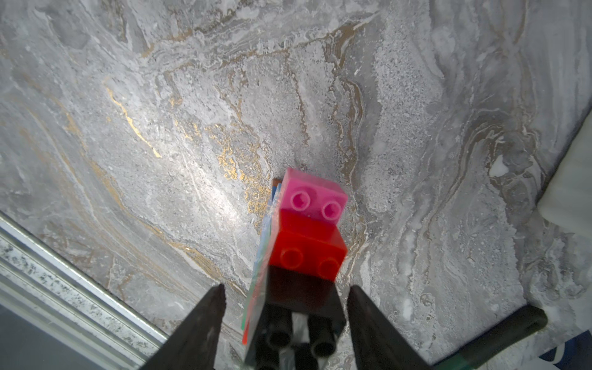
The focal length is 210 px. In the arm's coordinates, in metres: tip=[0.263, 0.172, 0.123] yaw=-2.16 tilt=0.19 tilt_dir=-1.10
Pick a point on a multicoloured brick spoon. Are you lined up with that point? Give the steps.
Multicoloured brick spoon: pixel (308, 243)
Where the gripper would land: (288, 299)
Offset right in the picture ≈ 0.011 m
Offset up in the picture ≈ 0.020 m
Picture right, in the arm's axes = (cos(yaw), sin(yaw)) = (cos(-2.16), sin(-2.16)) = (-0.556, -0.831)
Picture up, in the arm's axes = (-sin(yaw), cos(yaw)) = (0.831, -0.556)
Move = offset right × picture right + offset up × picture up = 0.011 × (-0.556, -0.831) + 0.020 × (0.831, -0.556) = (0.011, -0.020) m
Goal = tip + move = (0.263, 0.172) + (0.011, -0.020) = (0.274, 0.152) m
Distance to move = √(0.011² + (-0.020)²) = 0.023 m
Lined up (within 0.02 m)? 0.023 ≥ 0.02, so no
